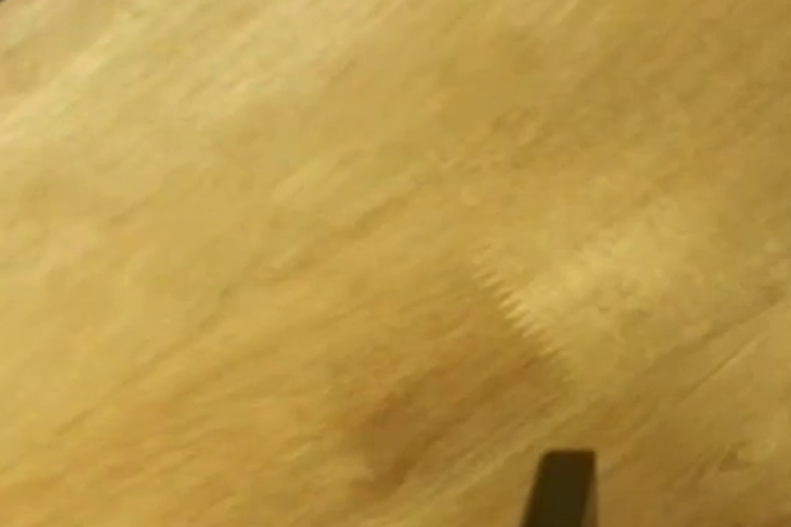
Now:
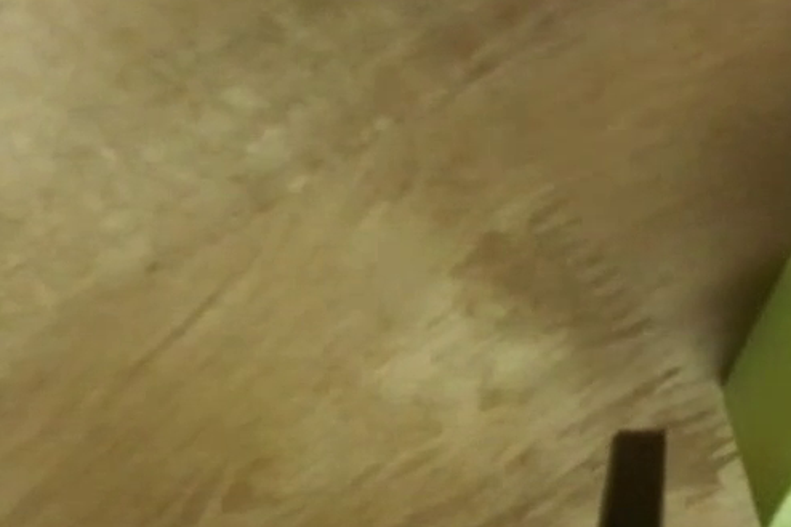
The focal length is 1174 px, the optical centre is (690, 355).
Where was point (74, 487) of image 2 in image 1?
[641, 458]
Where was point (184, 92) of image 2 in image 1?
[744, 245]
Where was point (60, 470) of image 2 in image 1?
[636, 448]
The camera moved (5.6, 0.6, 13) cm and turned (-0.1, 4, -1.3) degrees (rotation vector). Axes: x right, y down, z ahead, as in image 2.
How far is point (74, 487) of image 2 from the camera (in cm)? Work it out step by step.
Same point in image 1: (641, 458)
Lens distortion: small
Corrected for the turn = (641, 458) rotated by (0.1, -4, 1.3) degrees = (556, 454)
Shift in x = 556 - 74 = 482 px
Pixels from centre = 556 - 690 = -134 px
Depth = (focal length × move right - pixels from centre × move ahead) / shift = (1174 × 5.6 - (-134) × 13) / 482 = (6574.4 - (-1742)) / 482 = 8316.4 / 482 = 17.3 cm
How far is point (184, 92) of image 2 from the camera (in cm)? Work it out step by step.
Same point in image 1: (744, 245)
Lens distortion: small
Corrected for the turn = (744, 245) rotated by (0.1, -4, 1.3) degrees = (665, 243)
Shift in x = 665 - 184 = 481 px
Pixels from centre = 665 - 690 = -25 px
Depth = (focal length × move right - pixels from centre × move ahead) / shift = (1174 × 5.6 - (-25) × 13) / 481 = (6574.4 - (-325)) / 481 = 6899.4 / 481 = 14.3 cm
